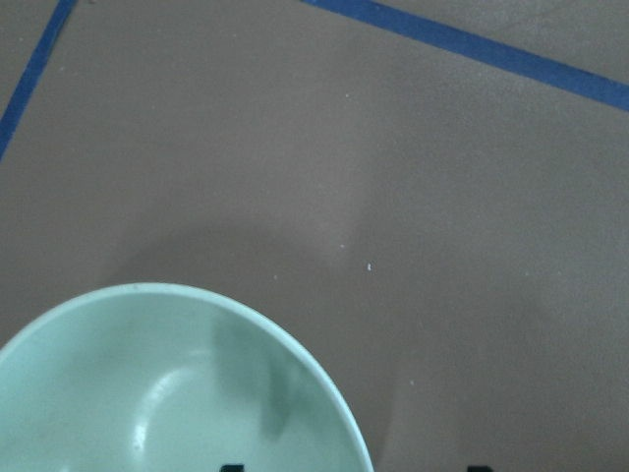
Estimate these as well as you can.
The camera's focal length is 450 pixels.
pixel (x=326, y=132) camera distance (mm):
191
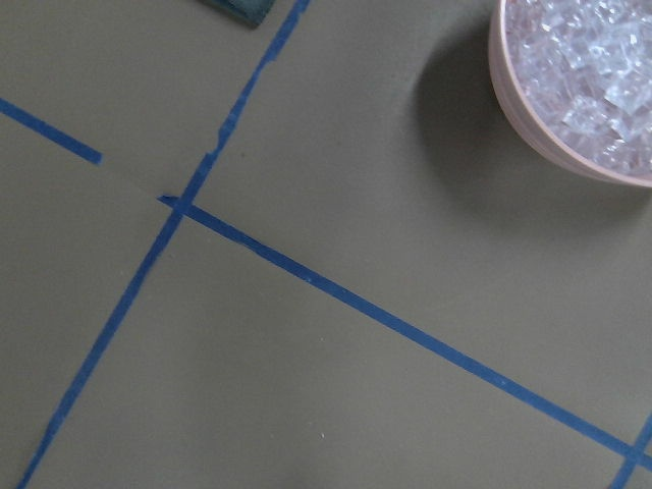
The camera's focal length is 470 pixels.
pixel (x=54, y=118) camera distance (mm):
359
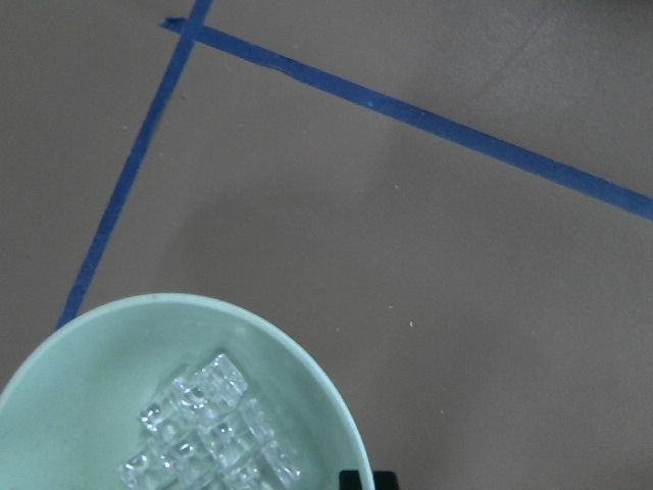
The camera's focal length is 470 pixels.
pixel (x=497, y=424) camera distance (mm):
242
